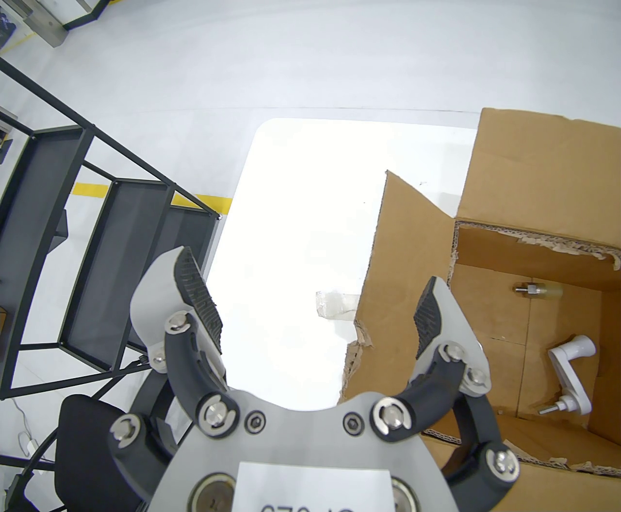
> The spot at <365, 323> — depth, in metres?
0.18
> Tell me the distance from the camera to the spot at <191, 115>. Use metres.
1.49
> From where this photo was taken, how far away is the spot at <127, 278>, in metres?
0.92
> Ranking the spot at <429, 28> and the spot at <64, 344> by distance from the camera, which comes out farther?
spot at <429, 28>
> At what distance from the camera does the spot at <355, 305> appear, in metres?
0.41
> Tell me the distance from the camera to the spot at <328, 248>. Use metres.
0.45
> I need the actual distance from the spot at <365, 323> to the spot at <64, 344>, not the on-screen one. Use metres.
1.31
